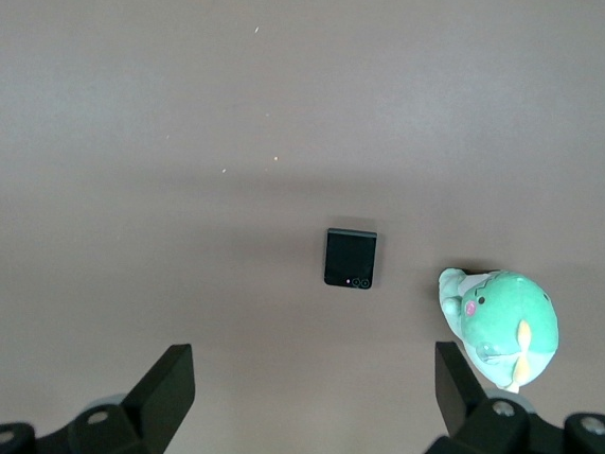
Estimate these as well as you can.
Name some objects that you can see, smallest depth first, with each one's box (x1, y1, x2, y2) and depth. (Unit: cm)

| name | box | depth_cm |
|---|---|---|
| green plush toy | [439, 268, 558, 392] | 42.0 |
| black folded smartphone | [324, 228, 377, 290] | 59.2 |

